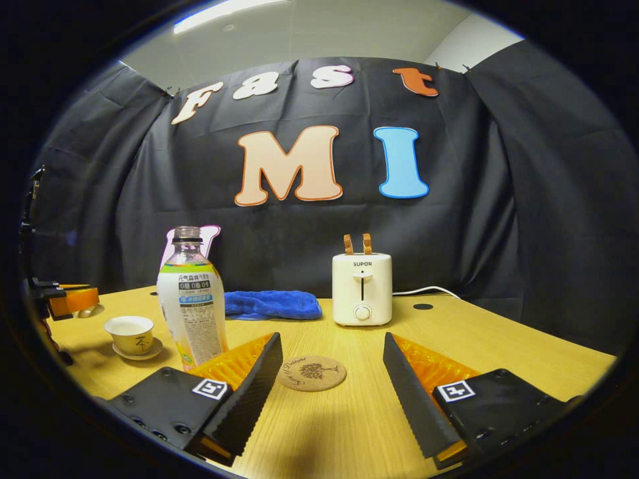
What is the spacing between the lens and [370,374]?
0.797 feet

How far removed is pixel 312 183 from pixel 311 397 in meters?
0.728

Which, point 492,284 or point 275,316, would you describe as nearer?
point 275,316

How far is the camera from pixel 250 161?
2.504ft

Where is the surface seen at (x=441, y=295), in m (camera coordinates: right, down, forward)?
(0.435, 0.226, 0.649)

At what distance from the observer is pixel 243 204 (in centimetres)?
77.5

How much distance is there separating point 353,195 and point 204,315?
68.8 centimetres

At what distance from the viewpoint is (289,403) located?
17.6 cm

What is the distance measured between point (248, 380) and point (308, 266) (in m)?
0.697

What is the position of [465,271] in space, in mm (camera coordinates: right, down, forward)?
(573, 140, 689)

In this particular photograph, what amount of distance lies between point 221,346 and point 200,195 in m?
0.859

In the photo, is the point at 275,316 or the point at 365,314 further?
the point at 275,316

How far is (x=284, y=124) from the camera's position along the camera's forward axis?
0.773 metres

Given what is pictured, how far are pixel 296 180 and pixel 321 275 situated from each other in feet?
1.345

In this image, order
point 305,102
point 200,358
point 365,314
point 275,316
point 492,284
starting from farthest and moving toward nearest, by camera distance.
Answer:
1. point 305,102
2. point 492,284
3. point 275,316
4. point 365,314
5. point 200,358

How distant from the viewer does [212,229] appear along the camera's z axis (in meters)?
0.823

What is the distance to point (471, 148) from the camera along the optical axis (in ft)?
2.182

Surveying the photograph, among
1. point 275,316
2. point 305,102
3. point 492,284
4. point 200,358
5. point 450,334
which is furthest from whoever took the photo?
point 305,102

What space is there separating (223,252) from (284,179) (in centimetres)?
41.7

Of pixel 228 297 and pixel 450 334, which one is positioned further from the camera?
pixel 228 297

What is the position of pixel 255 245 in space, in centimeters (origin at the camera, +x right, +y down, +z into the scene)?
(-25.0, 2.4, 80.1)

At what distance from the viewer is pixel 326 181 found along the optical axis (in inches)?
29.95

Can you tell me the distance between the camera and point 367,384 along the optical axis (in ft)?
0.712
